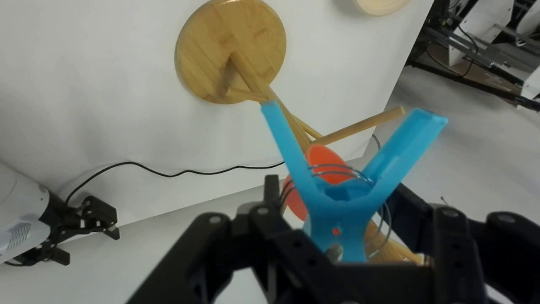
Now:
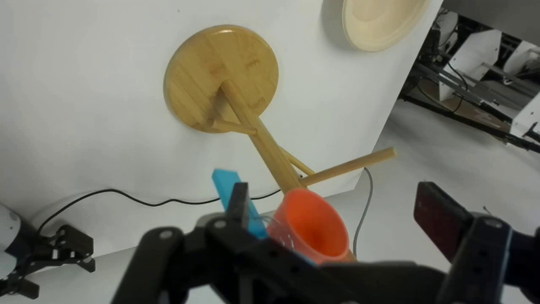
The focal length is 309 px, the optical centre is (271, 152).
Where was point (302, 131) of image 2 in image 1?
[311, 100]
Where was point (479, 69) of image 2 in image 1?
[490, 30]
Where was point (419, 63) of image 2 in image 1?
[428, 27]
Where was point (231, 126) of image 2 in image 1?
[244, 93]
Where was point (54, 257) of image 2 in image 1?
[81, 226]
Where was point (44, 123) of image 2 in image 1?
[63, 99]
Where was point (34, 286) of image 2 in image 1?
[65, 254]
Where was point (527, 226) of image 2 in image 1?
[535, 188]
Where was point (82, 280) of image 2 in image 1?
[108, 247]
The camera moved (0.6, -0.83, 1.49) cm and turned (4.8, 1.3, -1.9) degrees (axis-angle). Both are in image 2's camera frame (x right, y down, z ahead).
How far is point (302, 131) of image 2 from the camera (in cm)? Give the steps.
In image 1: (311, 100)
Lens distortion: small
With the camera's turn undone = (311, 100) rotated by (-4.8, -1.3, 1.9) degrees = (305, 128)
Shift in x = 305 − 302 = 3 px, too small to triangulate
Depth ≈ 57.9 cm
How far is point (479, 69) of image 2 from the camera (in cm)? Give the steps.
In image 1: (490, 30)
Lens distortion: small
With the camera's turn undone = (490, 30) rotated by (-4.8, -1.3, 1.9) degrees = (477, 67)
Shift in x = 477 − 479 = -2 px, too small to triangulate
Depth ≈ 127.7 cm
